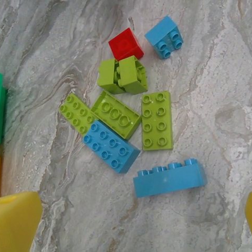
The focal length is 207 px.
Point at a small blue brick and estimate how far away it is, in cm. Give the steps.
Location: (164, 36)
Edges: (153, 47), (178, 27)
Apparent size = √((178 − 153)² + (47 − 27)²) = 32 px
Actual size ≈ 3.2 cm
Distance from the camera = focal length × actual size ÷ apparent size = 207 × 3.2 ÷ 32 = 20.7 cm
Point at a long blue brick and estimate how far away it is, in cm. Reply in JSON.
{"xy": [168, 179], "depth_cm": 18.3}
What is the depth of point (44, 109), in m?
0.312
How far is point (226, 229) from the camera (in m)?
0.185
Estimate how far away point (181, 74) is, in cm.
23.2
